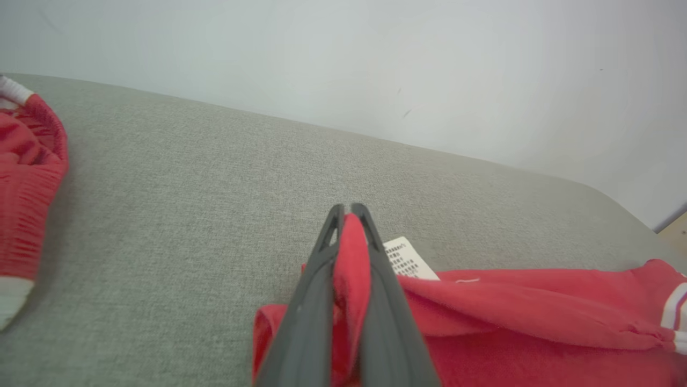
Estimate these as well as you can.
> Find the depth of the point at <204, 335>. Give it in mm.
121 millimetres.
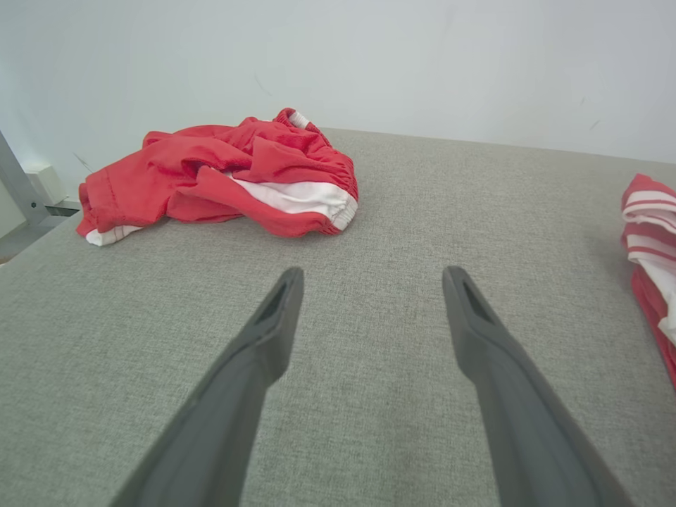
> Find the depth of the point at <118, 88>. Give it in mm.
680 millimetres.
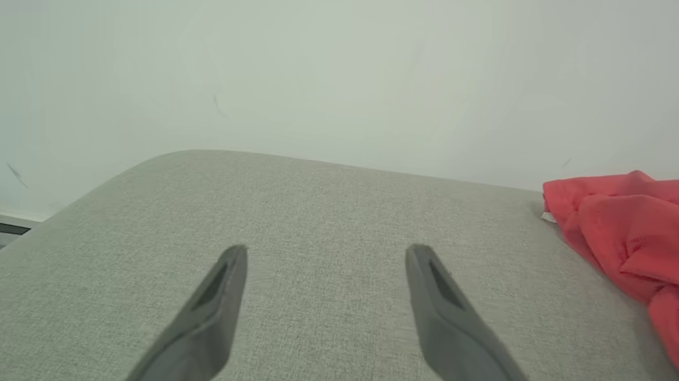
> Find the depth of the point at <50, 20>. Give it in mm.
649 millimetres.
